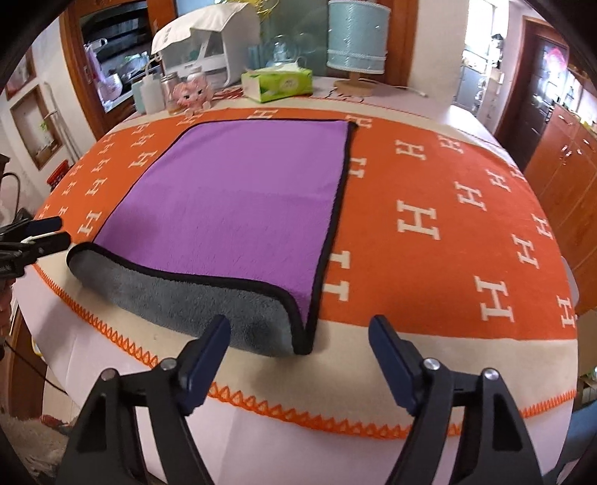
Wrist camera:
Of the orange tablecloth at pixel column 429, row 209 and the spot at column 256, row 391, the one sitting further away is the orange tablecloth at pixel column 429, row 209.
The green tissue box at pixel column 276, row 84 appears at a camera distance of 37 cm.
The camera sees the pink toy at pixel column 192, row 93 at a depth of 37 cm.
